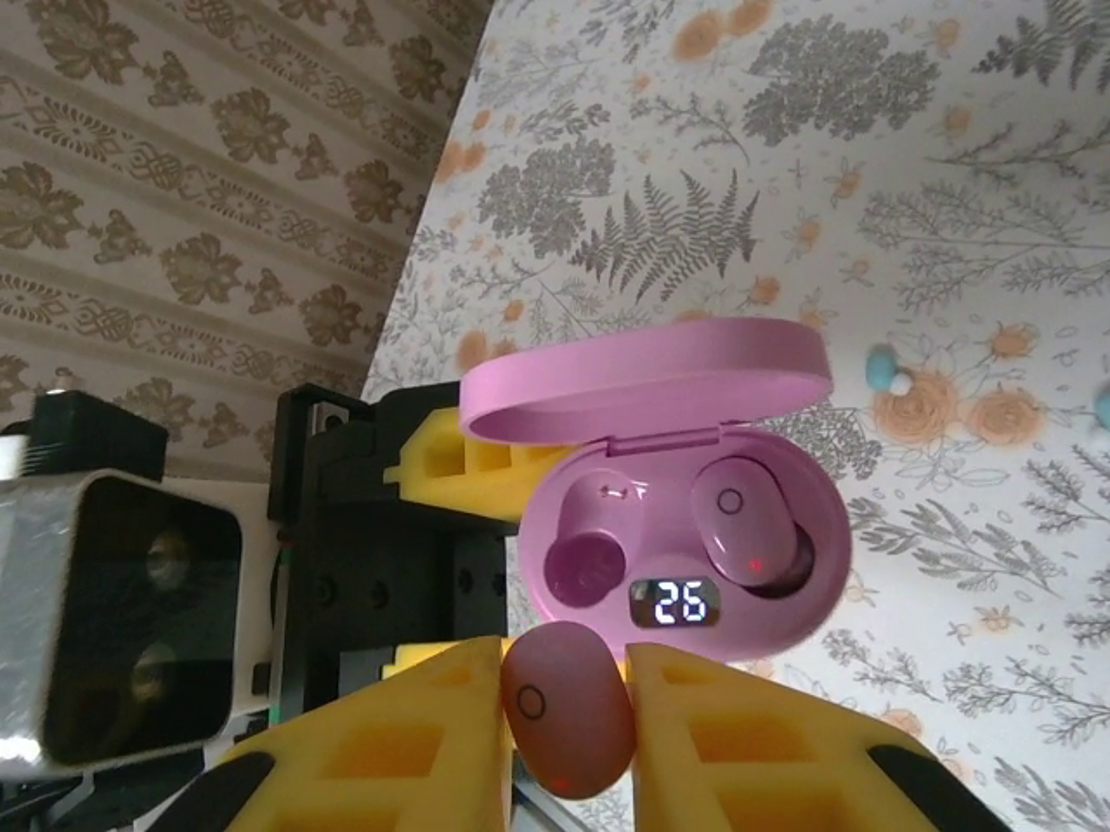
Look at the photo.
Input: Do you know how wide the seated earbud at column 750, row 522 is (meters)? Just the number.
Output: 0.014
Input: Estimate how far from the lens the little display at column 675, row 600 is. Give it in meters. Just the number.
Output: 0.116
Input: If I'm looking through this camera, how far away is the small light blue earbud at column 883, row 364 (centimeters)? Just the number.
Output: 37.2
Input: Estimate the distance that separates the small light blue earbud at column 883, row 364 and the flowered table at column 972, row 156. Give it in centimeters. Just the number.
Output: 12.2
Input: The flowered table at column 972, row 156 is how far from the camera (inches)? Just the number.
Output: 14.4
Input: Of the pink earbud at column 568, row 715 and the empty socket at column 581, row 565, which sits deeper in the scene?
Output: empty socket
